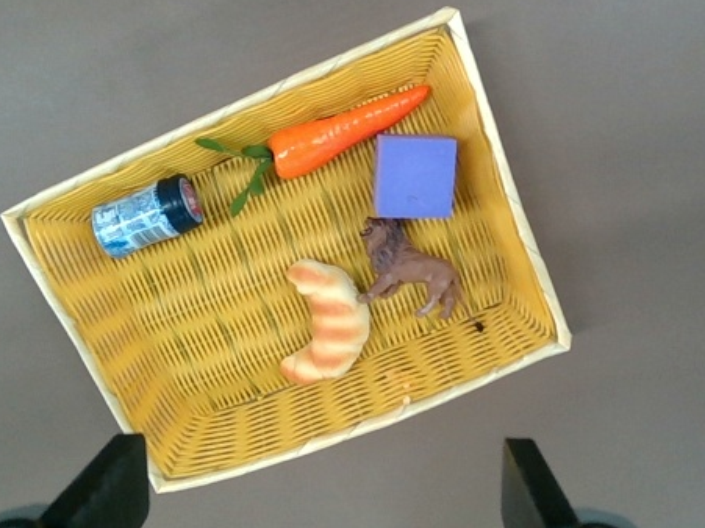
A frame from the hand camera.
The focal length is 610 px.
Question: Could you tell me whether the yellow woven tray would fit into a gap 0.2 m wide?
Answer: Nope.

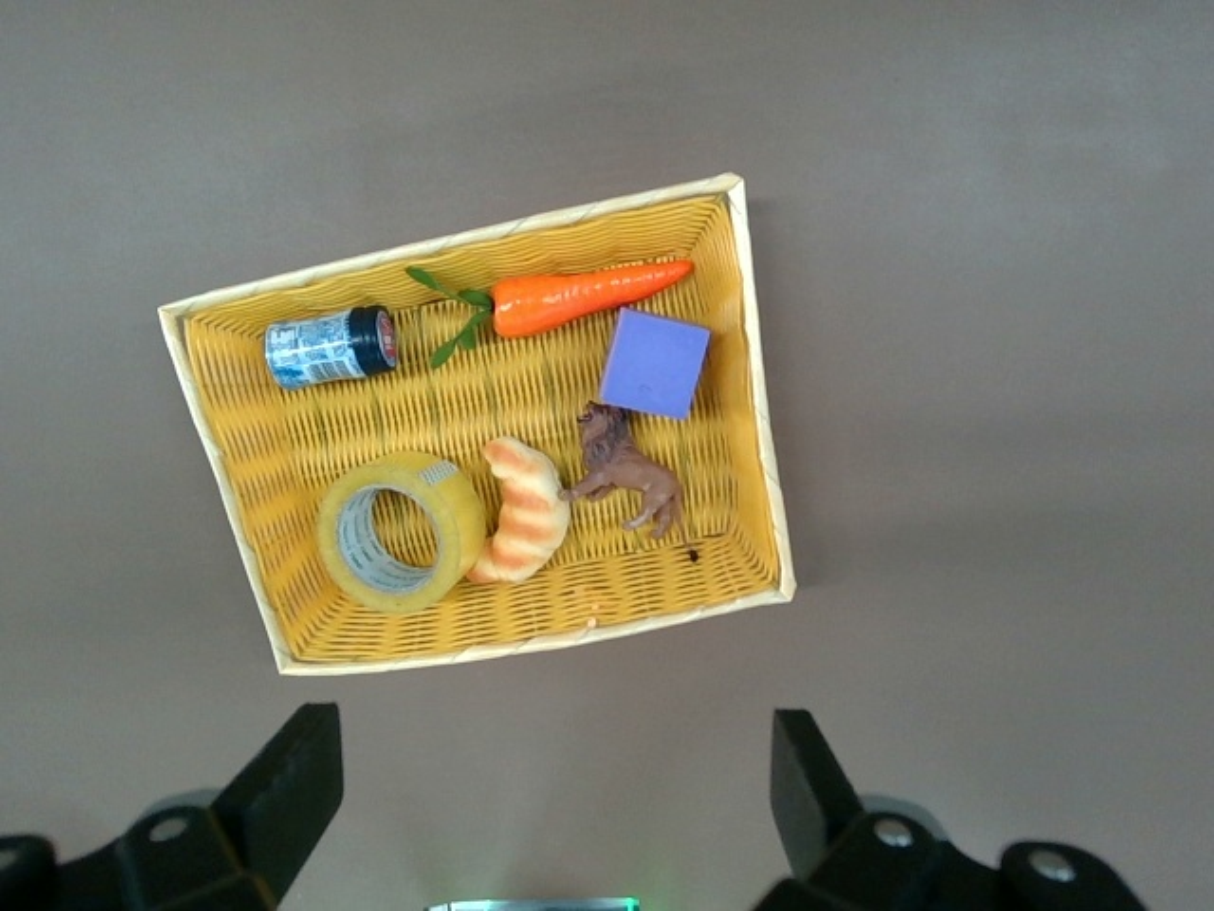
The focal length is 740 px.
Question: Could you tell me whether the yellow basket would fit into a gap 0.3 m wide?
Answer: Nope.

